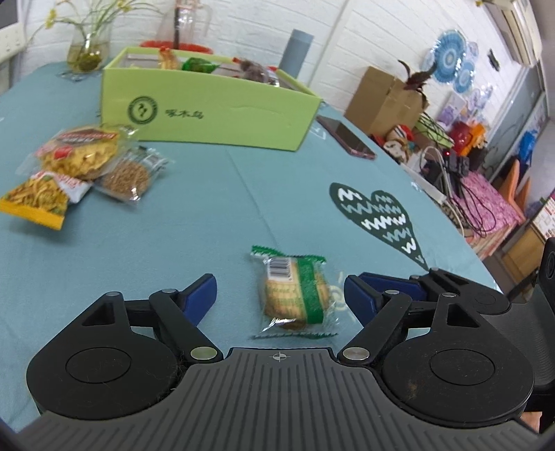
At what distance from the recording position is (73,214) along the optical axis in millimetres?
165

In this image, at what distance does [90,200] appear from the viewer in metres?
0.183

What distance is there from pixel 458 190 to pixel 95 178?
1.150 m

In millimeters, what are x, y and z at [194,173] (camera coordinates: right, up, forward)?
(-94, 46, 261)

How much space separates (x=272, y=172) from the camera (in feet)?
1.037

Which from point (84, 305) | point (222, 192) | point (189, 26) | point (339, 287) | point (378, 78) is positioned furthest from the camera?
point (378, 78)

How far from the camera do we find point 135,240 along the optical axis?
17.7 centimetres

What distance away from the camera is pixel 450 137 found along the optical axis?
1.334m

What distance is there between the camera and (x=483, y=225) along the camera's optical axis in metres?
0.821

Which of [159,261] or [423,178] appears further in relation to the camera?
[423,178]

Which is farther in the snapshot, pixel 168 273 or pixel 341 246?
pixel 341 246

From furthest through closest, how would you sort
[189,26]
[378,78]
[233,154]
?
1. [378,78]
2. [189,26]
3. [233,154]

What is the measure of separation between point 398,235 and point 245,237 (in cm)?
21.2

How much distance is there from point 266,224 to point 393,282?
4.96 inches

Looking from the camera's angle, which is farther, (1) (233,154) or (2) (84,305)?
(1) (233,154)

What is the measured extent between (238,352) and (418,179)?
82.1 centimetres

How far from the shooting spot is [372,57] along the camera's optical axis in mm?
809

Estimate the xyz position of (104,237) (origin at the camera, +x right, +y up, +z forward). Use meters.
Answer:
(-0.139, -0.016, 0.167)

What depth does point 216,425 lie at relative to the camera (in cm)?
3.7

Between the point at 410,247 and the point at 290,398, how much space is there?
0.314 m

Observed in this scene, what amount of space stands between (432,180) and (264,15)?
0.724 meters

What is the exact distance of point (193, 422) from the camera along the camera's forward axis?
0.121 feet

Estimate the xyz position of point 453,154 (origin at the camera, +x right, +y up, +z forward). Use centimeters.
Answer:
(64.8, 23.8, 80.5)
